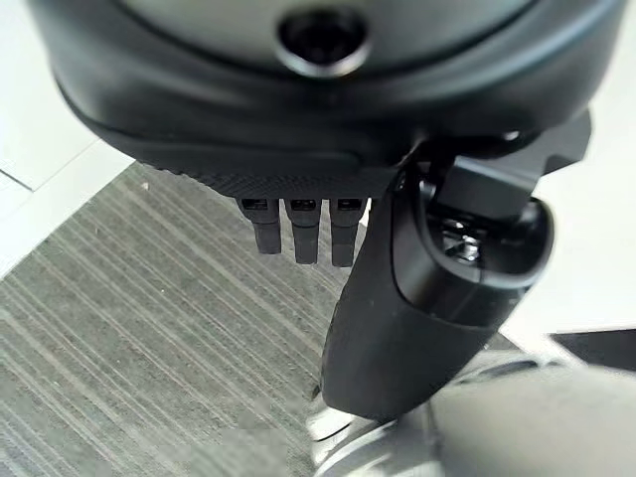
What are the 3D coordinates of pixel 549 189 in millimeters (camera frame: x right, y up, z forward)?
(230, 64, 320)

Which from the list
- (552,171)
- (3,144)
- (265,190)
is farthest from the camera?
(3,144)

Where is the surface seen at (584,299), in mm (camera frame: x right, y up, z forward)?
(342, -67, 406)

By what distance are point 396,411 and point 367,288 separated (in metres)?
0.06

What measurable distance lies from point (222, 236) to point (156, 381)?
0.27 metres

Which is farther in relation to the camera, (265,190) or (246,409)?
(246,409)

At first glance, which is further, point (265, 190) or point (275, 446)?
point (275, 446)

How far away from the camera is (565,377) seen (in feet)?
0.32

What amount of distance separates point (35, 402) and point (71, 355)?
8.3 cm

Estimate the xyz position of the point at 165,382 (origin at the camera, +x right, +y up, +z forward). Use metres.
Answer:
(-0.274, -0.218, 0.495)

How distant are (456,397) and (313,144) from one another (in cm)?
9.9

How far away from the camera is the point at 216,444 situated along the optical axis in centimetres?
48.6

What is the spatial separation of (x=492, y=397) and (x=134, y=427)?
570 mm

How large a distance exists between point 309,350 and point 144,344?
0.911 ft

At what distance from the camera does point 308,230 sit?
0.511 ft

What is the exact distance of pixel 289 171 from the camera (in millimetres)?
65

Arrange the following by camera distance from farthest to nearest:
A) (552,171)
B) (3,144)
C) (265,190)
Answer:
(3,144)
(265,190)
(552,171)

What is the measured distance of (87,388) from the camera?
0.47m

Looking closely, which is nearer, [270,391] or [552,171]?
[552,171]

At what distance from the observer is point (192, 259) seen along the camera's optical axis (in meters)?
0.55

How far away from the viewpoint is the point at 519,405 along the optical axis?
3.64 inches

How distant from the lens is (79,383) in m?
0.47

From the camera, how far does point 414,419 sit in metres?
0.11
